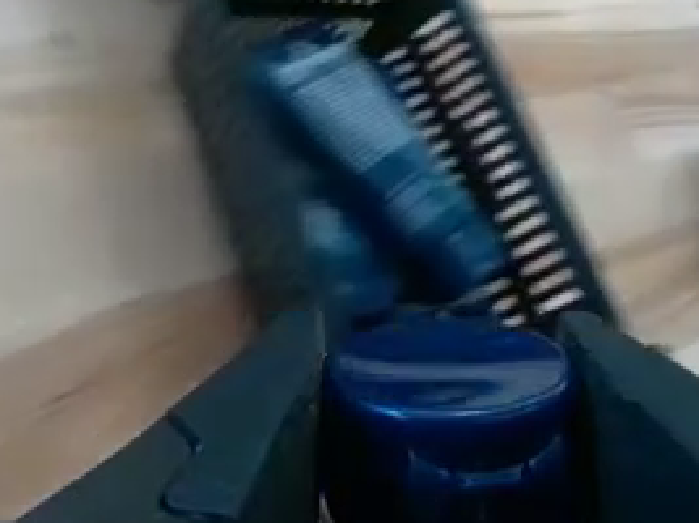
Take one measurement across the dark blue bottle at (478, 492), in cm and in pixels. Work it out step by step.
Physical size ≈ 2.6 cm
Edges: (323, 492), (574, 492)
Apparent size = 574 − 323 = 251 px
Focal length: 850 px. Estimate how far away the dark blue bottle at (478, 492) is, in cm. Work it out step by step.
Distance from the camera = focal length × physical size / apparent size = 850 × 2.6 / 251 = 8.8 cm
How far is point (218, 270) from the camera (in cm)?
27.6
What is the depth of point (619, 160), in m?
0.443
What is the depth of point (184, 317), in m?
0.262
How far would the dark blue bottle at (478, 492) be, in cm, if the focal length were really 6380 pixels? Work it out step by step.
Distance from the camera = focal length × physical size / apparent size = 6380 × 2.6 / 251 = 66.1 cm
